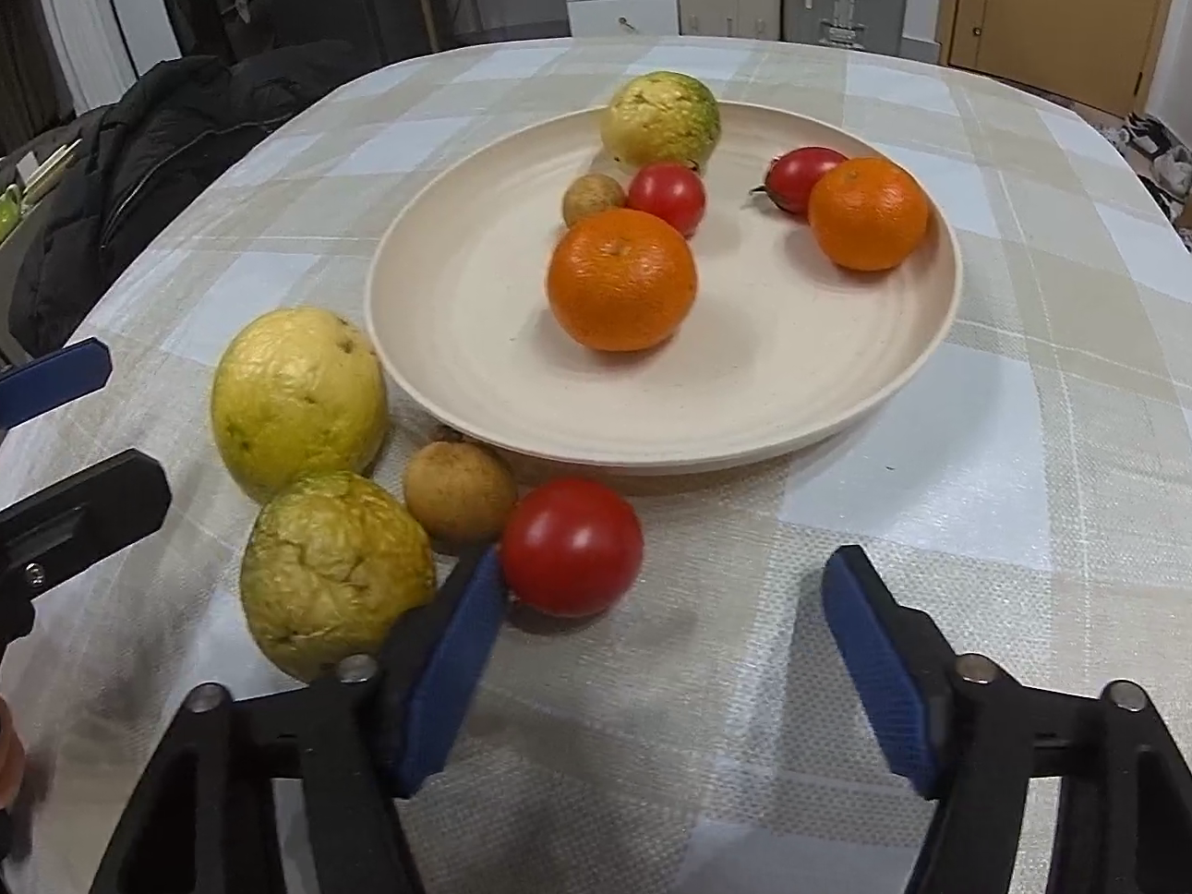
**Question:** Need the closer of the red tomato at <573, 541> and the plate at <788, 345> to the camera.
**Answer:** The red tomato.

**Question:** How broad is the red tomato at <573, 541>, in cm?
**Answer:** 2.8cm.

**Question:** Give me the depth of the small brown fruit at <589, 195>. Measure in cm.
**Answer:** 18.8cm.

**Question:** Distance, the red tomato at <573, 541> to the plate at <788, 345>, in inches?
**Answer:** 3.7in.

